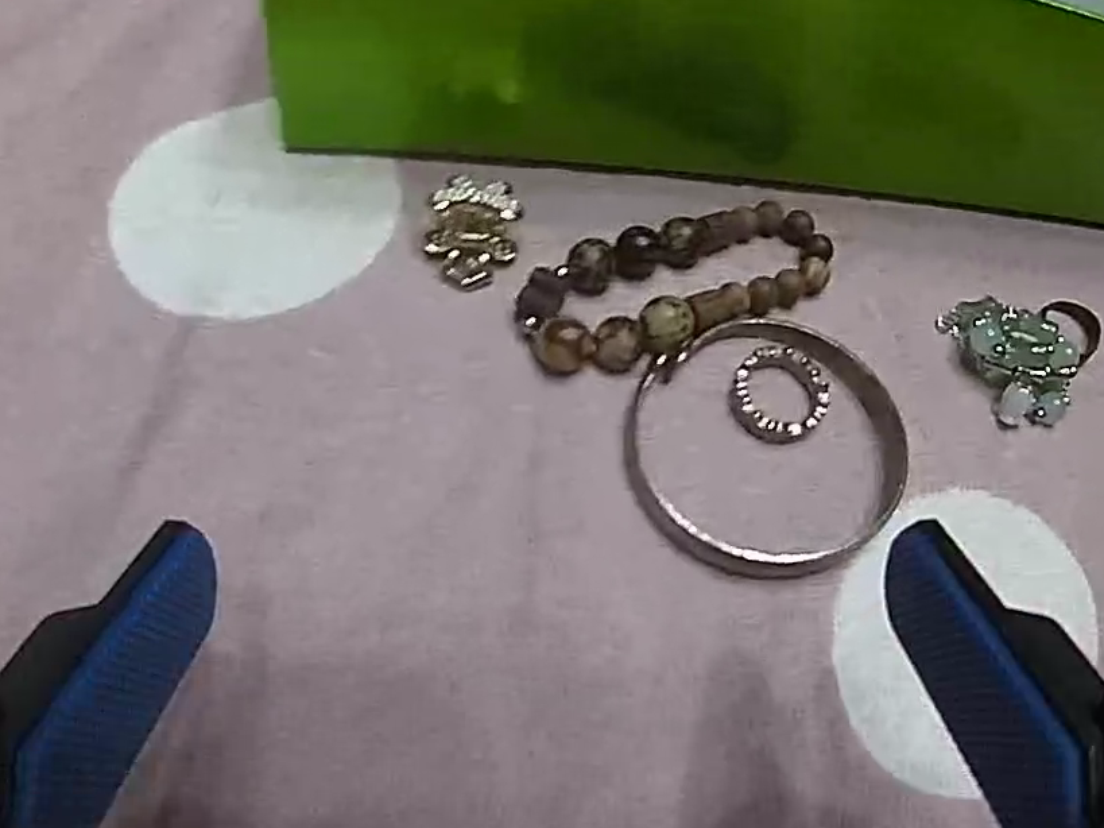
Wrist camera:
**Would moving the green box at (724, 84) left or right bring it to the horizontal centre of the image?
1: left
2: right**
1

**Moving the gold brooch horizontally to reach the green box at (724, 84): right or left?
1: left
2: right**
2

**Suppose the fingers open to 40 millimetres. Is the gold brooch too wide to slip between them?
1: Yes
2: No**
2

**To get to the gold brooch, what vertical direction in the photo does the green box at (724, 84) need to move in?
1: up
2: down**
2

